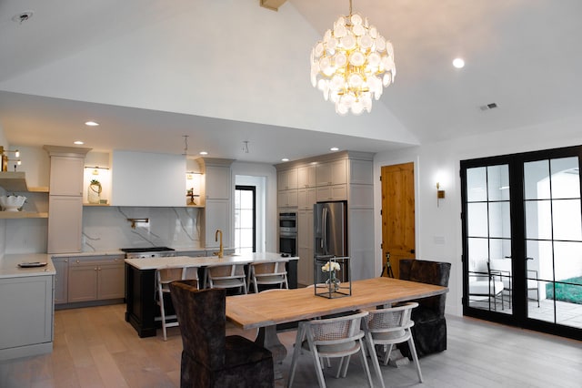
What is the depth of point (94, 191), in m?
7.168
